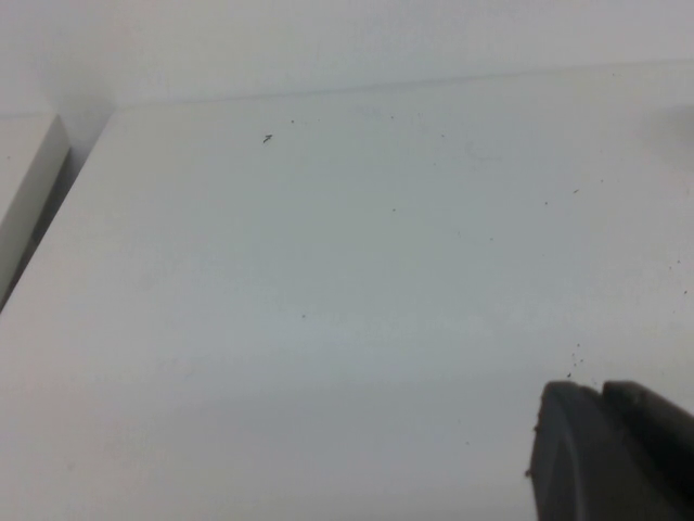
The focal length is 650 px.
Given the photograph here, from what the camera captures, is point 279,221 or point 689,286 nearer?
point 689,286

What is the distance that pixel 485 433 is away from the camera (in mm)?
291

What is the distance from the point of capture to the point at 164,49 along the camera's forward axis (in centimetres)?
53.0

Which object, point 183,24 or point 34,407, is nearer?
point 34,407

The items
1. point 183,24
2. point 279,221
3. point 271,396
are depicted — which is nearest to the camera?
point 271,396

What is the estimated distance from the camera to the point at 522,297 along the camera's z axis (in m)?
0.352

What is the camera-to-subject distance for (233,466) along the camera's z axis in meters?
0.290

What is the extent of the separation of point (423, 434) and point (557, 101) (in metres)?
0.321

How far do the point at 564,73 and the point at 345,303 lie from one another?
30.8 centimetres

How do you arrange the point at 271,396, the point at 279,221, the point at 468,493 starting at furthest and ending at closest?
the point at 279,221, the point at 271,396, the point at 468,493

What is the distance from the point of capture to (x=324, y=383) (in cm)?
32.1

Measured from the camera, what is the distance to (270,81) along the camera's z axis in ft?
1.808

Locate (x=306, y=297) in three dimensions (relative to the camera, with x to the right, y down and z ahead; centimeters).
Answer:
(-2.1, 1.6, 36.8)

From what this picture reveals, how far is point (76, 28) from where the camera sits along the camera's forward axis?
0.516 metres

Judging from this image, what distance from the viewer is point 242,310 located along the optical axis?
1.197 ft

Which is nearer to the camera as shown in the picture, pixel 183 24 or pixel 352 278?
pixel 352 278

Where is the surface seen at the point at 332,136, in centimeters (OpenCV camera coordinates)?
(-0.8, -10.2, 50.5)

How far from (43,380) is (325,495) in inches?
6.35

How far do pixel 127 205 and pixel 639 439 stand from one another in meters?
0.414

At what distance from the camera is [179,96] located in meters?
0.559

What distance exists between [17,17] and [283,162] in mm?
238

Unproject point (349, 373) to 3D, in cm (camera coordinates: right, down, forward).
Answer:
(0.3, 5.2, 32.4)

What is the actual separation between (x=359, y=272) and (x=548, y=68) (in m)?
0.285
